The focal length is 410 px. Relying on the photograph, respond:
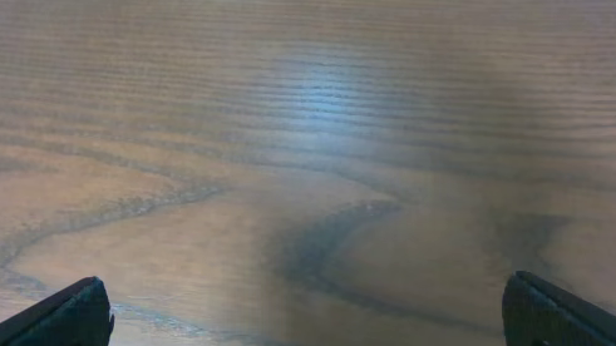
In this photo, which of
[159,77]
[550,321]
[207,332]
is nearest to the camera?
[550,321]

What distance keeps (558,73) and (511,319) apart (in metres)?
0.180

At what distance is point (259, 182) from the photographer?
0.195 meters

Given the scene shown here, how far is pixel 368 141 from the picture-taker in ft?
0.668

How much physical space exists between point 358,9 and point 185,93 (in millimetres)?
112

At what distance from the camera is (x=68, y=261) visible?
0.180m

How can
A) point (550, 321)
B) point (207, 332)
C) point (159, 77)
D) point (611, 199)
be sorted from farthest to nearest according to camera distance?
point (159, 77) > point (611, 199) > point (207, 332) > point (550, 321)

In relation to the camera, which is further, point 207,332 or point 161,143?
point 161,143

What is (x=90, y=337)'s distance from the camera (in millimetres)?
90

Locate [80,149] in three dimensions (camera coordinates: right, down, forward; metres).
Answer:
(-0.115, -0.012, 0.202)

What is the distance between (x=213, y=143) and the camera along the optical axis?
8.00 inches

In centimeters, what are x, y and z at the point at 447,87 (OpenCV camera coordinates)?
(7.4, -4.6, 21.6)

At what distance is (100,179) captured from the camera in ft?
0.641

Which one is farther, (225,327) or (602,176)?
(602,176)

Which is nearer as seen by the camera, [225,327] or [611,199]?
[225,327]

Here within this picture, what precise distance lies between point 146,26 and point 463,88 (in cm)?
18.3

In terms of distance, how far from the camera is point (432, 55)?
0.225 metres

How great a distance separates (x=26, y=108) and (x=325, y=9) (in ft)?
0.573

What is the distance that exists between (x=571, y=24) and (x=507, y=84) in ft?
0.203

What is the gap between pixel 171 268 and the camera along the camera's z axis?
0.179 metres

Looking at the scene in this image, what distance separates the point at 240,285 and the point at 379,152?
9.0 cm

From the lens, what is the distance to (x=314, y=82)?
0.714 ft

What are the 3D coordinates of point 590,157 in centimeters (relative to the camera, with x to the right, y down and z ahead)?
(13.7, -0.8, 20.0)
